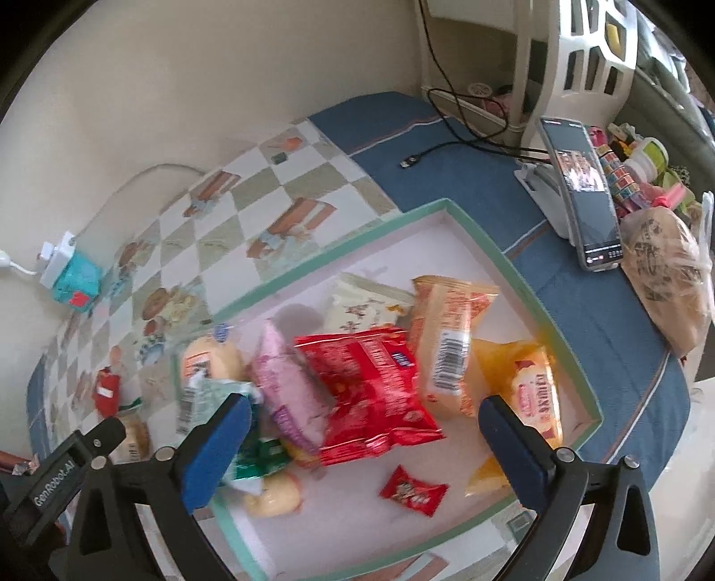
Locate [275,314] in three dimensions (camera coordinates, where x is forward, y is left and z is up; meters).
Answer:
(0.235, 0.077, 0.000)

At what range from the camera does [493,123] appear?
12.11 inches

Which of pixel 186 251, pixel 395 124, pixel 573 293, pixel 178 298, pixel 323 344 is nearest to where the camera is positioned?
pixel 323 344

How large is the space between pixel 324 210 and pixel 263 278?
0.316 ft

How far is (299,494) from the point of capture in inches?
6.74

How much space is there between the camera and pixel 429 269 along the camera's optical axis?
0.230 metres

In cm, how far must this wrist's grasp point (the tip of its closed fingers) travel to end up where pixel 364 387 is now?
1.2

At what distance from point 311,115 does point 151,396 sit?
0.481 m

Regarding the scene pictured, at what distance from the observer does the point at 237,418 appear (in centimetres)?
9.2

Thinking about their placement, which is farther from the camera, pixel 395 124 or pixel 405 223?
pixel 395 124

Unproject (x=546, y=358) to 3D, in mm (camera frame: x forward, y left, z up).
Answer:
(146, -118, -28)

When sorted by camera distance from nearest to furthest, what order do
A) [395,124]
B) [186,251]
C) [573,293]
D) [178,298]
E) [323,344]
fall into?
[323,344] → [573,293] → [178,298] → [186,251] → [395,124]

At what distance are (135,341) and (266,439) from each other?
0.251 metres

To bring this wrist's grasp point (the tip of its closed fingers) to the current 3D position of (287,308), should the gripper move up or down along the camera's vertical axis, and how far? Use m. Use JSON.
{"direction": "up", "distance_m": 0.042}

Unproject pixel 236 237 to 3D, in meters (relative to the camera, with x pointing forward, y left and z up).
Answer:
(0.284, 0.145, 0.088)

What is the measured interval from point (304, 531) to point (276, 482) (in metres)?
0.052

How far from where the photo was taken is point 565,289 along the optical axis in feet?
0.668

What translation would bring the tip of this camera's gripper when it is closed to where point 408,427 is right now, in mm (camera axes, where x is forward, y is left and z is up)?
(11, -24, -25)

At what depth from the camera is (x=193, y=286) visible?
27.0cm

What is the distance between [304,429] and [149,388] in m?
0.220

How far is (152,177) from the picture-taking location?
1.004 feet

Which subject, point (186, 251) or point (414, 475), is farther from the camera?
point (186, 251)

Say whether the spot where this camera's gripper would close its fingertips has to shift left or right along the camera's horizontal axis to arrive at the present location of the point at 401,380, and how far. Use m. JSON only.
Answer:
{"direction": "right", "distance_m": 0.020}

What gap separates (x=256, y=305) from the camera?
0.745ft

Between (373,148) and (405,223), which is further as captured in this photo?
(373,148)

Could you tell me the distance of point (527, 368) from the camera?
14.2 cm

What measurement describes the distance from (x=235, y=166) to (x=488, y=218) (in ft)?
1.178
